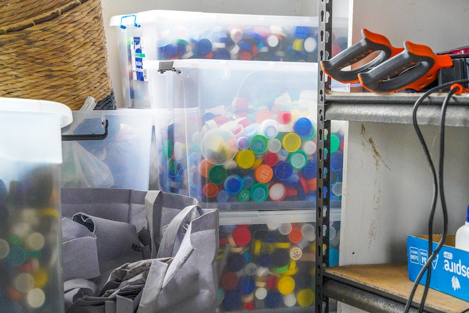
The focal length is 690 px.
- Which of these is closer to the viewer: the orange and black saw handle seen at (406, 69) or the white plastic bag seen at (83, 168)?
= orange and black saw handle
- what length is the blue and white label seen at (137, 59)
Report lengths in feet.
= 0.3
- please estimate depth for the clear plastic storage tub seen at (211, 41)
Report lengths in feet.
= 4.6
